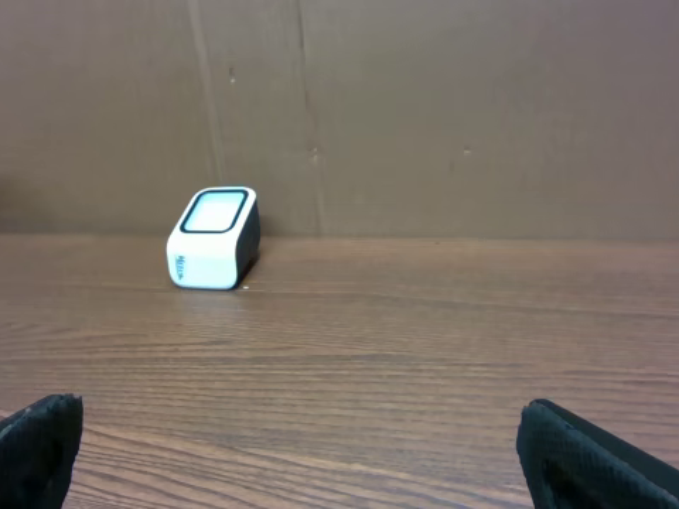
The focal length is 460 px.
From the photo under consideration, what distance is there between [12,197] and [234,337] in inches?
22.97

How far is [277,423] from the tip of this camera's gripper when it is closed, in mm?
265

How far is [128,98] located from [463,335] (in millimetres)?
544

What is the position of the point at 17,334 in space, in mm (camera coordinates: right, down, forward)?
(-349, 87, 468)

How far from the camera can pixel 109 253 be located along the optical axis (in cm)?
65.4

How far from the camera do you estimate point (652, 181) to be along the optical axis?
54.0cm

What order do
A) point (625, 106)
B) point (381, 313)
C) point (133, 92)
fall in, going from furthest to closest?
point (133, 92) > point (625, 106) > point (381, 313)

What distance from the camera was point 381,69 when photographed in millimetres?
545

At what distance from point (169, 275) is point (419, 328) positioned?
32.8 cm

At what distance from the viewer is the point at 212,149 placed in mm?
631

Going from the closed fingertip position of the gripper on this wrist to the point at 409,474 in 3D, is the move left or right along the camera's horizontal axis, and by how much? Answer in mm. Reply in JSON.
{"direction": "right", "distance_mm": 52}

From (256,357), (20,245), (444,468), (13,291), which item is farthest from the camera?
(20,245)

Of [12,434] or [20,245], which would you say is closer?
[12,434]

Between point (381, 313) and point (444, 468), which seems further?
point (381, 313)

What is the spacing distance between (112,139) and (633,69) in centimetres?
66.2

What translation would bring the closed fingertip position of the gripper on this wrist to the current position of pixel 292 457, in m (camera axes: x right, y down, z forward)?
(-0.024, 0.104, 0.217)

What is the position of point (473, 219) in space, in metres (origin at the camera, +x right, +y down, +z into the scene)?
(0.169, -0.044, 0.601)

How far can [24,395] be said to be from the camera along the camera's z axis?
1.248ft

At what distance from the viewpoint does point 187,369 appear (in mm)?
402

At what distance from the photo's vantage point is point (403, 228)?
62.6 cm

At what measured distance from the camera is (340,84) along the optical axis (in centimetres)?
56.1

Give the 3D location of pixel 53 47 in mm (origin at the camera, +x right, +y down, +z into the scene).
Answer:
(-406, -295, 613)

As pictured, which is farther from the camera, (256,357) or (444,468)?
(256,357)

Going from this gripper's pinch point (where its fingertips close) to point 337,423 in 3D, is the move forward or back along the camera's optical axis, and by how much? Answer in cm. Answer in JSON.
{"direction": "forward", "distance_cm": 24.3}

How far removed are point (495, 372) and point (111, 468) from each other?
0.298 m

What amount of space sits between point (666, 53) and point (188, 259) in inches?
21.44

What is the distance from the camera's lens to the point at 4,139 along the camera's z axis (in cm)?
69.9
